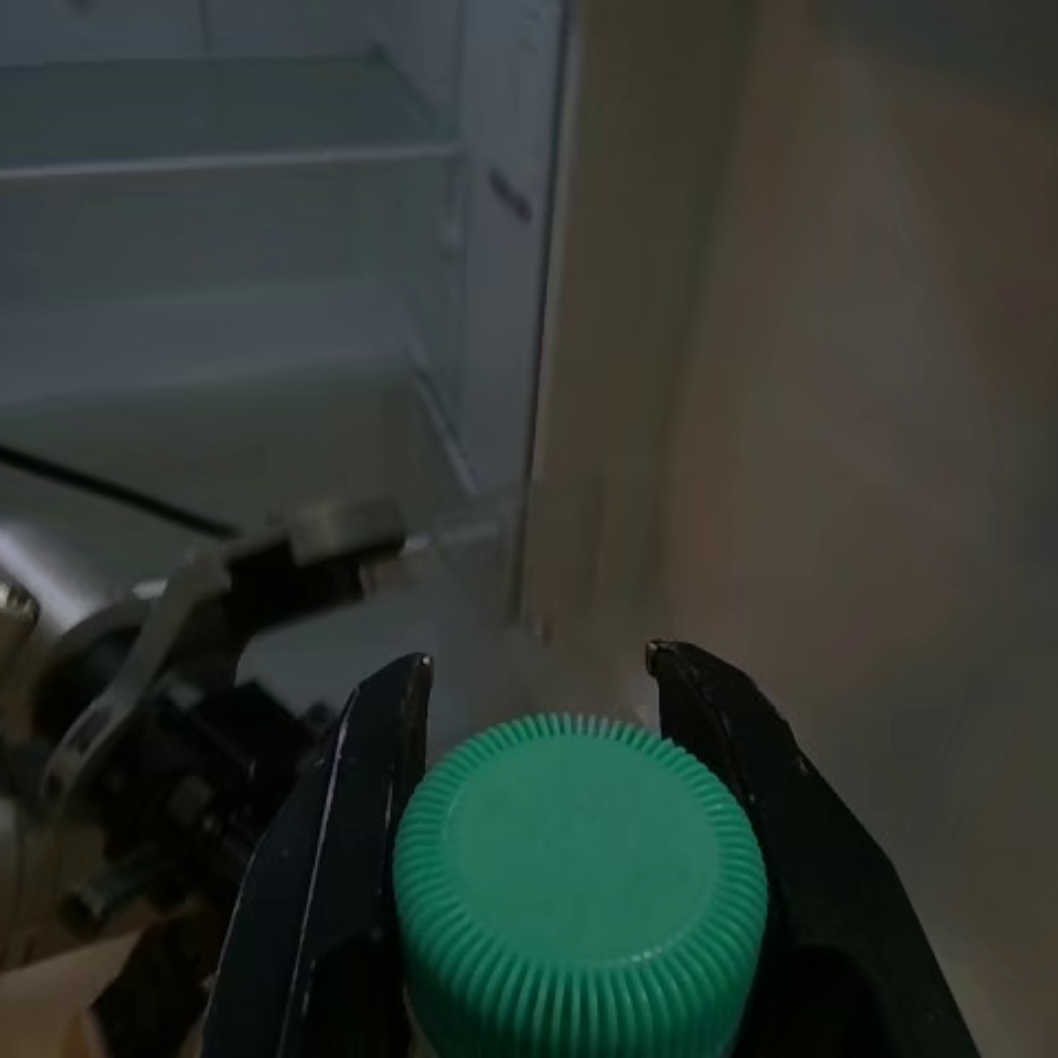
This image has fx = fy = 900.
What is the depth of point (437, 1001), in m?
0.065
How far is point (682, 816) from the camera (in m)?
0.071
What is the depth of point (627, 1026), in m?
0.060
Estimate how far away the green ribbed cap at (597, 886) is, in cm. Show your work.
True size ≈ 2.8 cm
Edge pixels: (395, 886), (763, 886)
Size in the image = 763 - 395 = 368 px
Depth = focal length × true size / size in the image = 900 × 2.8 / 368 = 6.8 cm
